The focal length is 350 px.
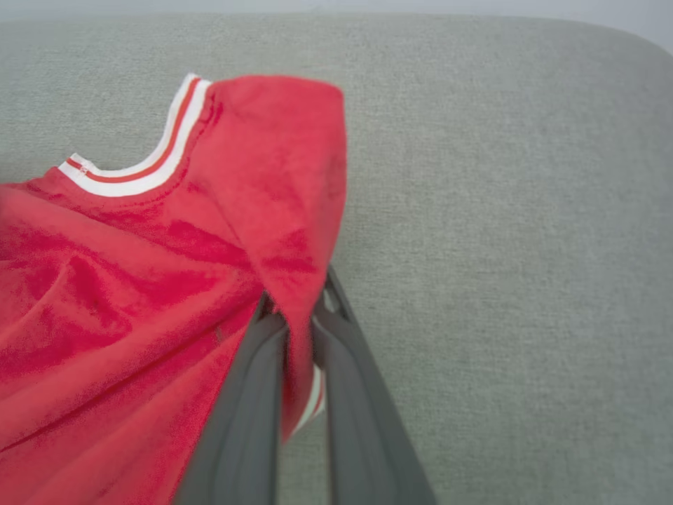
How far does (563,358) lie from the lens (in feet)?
0.602

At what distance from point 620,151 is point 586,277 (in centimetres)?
10.6

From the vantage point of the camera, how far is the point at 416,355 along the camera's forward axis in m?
0.178

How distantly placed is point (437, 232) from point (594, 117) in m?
0.158

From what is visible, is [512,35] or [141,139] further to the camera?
[512,35]

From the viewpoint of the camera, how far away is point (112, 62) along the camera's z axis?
0.837ft

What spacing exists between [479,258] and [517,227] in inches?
1.28

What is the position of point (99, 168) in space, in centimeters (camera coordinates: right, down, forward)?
(-15.4, -5.5, 20.5)

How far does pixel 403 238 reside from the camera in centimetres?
20.1

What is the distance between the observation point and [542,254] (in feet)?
0.672

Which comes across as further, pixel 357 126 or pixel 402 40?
pixel 402 40

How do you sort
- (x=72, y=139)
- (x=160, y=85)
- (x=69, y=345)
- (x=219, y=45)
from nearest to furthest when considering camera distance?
1. (x=69, y=345)
2. (x=72, y=139)
3. (x=160, y=85)
4. (x=219, y=45)

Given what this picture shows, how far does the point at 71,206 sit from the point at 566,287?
0.937 feet

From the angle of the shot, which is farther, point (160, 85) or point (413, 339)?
point (160, 85)

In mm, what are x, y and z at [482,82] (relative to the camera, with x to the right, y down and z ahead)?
(107, -126, 260)

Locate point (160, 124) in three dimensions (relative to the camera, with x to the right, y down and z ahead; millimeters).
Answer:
(-123, -90, 225)

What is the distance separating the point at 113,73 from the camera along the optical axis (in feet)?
0.814

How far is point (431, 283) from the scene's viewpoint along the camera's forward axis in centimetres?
19.2

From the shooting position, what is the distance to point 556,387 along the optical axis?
17.8cm

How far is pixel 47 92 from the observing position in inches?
9.32

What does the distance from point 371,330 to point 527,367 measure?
7.9 cm

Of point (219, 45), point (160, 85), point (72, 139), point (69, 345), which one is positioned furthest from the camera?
point (219, 45)
